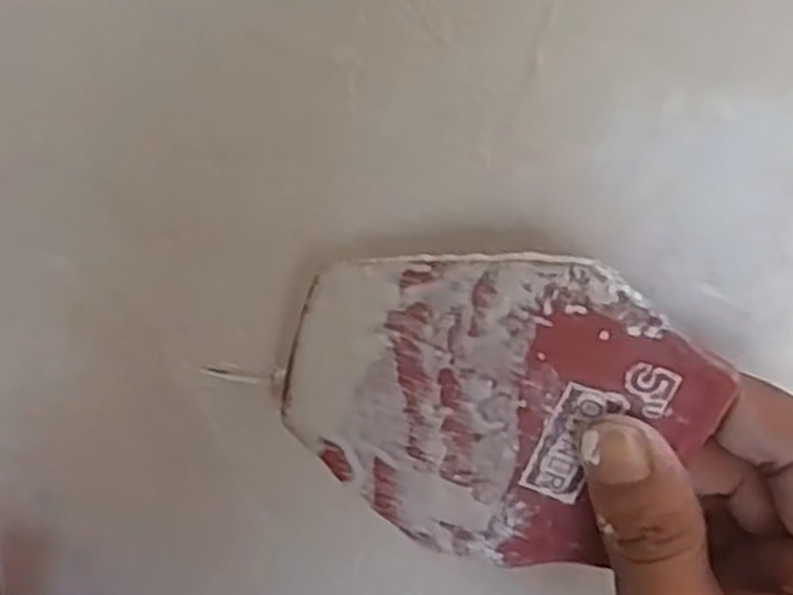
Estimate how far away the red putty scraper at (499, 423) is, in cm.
22.7
